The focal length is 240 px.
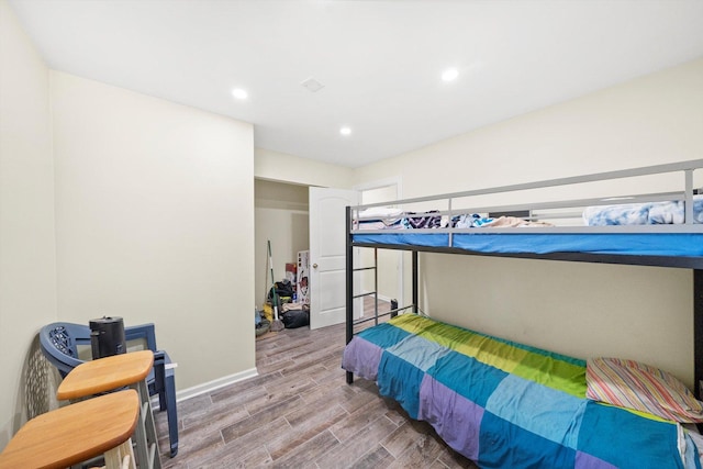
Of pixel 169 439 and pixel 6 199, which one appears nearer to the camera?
pixel 6 199

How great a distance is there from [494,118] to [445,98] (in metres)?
0.65

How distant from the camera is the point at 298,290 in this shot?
154 inches

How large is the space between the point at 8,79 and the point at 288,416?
2.48m

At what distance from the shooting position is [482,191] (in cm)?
152

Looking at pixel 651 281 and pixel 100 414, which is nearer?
pixel 100 414

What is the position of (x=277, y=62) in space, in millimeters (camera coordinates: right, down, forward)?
(-462, -1075, 1478)

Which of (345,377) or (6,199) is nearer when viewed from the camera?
(6,199)

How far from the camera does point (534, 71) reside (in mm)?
1549

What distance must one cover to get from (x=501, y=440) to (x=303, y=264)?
3.26 metres

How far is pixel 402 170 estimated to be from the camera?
3.14 metres

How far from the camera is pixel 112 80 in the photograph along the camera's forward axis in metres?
1.63

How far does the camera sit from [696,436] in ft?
3.32

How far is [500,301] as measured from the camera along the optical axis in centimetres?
222

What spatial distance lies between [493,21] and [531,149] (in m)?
1.25

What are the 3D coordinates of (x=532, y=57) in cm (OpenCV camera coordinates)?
(109, -106, 142)

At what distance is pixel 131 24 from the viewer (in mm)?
1213

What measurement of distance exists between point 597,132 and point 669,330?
1.39m

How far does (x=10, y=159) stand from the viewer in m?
1.13

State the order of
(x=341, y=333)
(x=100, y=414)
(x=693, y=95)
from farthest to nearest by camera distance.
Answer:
1. (x=341, y=333)
2. (x=693, y=95)
3. (x=100, y=414)

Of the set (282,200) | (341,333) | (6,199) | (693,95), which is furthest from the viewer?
(282,200)

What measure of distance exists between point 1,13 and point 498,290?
11.5ft

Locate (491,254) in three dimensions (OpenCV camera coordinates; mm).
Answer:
(806, 114, 1365)
